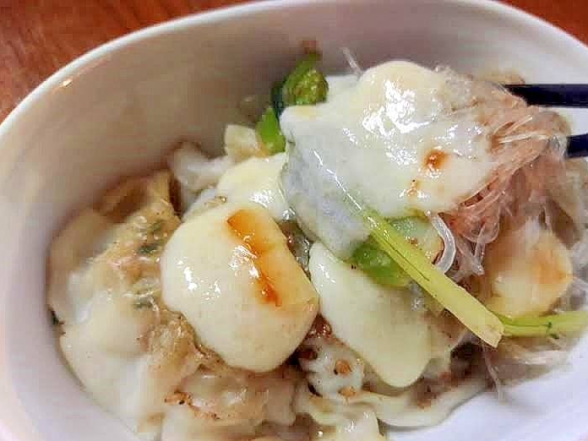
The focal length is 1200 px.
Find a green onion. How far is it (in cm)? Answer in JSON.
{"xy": [432, 278], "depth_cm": 28.2}
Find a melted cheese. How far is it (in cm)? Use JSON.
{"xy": [397, 138], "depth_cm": 29.2}
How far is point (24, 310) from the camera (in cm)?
29.0
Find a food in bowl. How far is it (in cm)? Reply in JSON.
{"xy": [327, 273], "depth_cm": 29.1}
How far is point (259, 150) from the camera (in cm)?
32.3
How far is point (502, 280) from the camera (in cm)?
30.6
